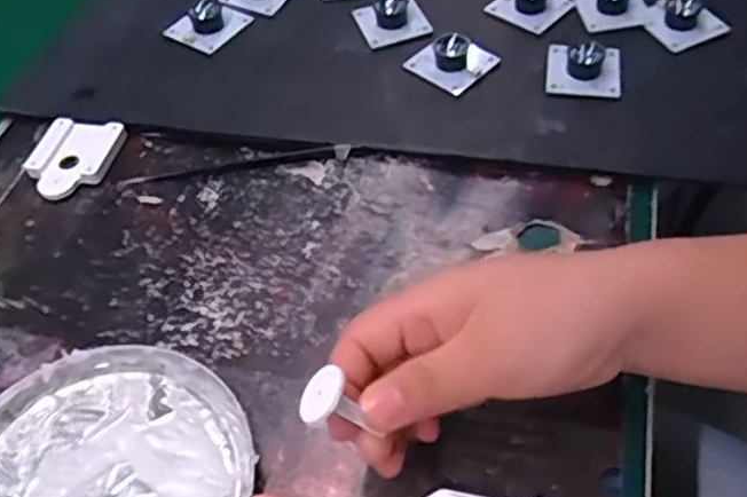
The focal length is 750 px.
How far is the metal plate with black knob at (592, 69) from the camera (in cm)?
44.3
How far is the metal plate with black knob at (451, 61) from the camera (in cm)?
45.6
